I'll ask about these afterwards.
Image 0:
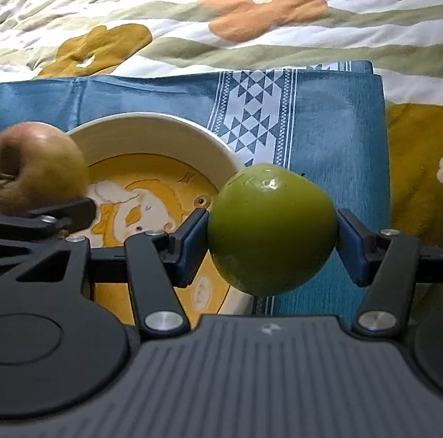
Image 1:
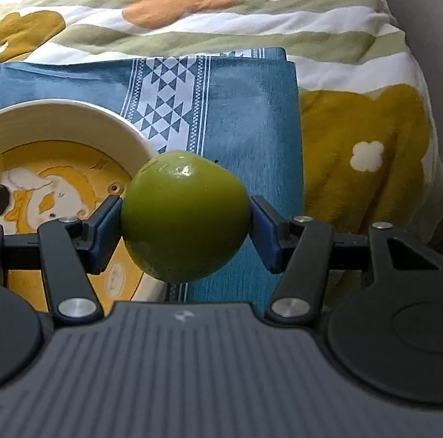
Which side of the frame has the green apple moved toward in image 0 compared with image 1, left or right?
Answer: right
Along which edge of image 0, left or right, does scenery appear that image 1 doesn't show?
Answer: left
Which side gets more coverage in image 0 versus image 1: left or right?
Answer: left
